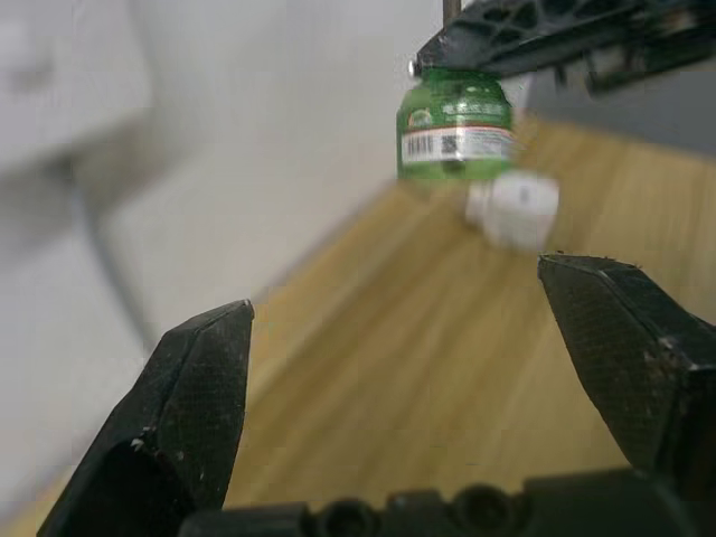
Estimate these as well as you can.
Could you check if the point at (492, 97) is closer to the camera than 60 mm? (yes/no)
No.
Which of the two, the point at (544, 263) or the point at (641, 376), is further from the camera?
The point at (544, 263).
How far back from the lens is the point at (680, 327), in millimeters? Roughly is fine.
65 mm.
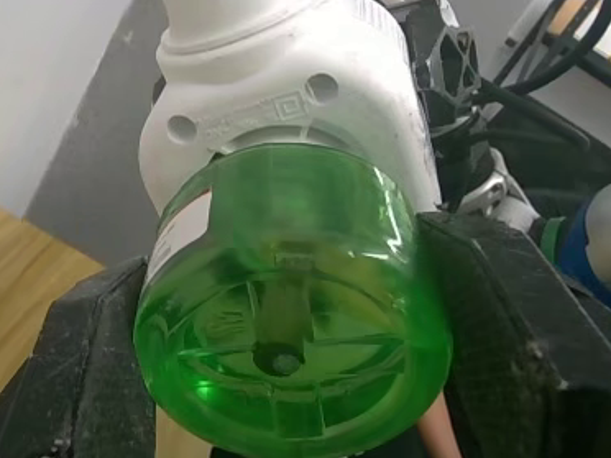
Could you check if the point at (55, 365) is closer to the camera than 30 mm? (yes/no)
No.
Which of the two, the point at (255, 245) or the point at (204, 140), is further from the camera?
The point at (204, 140).
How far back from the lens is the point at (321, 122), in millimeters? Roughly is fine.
114 mm.
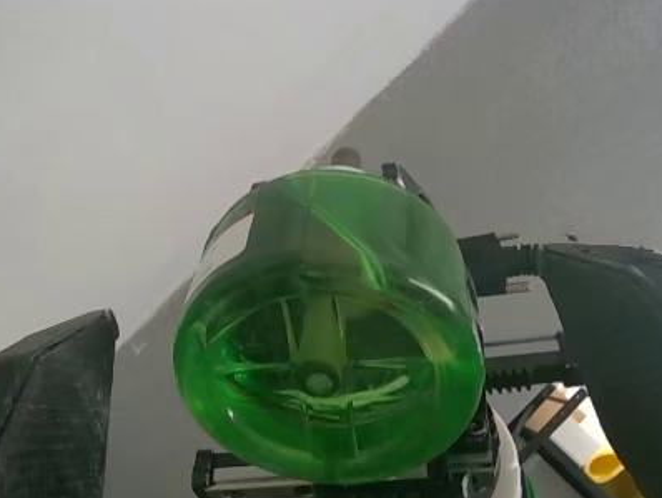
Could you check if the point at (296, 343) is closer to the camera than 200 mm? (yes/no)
Yes.
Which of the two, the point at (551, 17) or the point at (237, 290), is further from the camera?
The point at (551, 17).
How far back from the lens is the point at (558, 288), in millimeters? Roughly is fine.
106 mm.
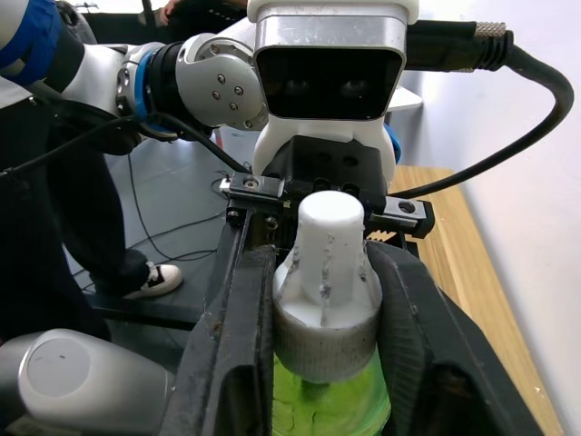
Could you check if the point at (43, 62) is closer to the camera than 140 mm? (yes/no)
No.
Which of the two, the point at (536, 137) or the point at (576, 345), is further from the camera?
The point at (576, 345).
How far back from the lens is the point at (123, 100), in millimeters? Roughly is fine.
262 mm.
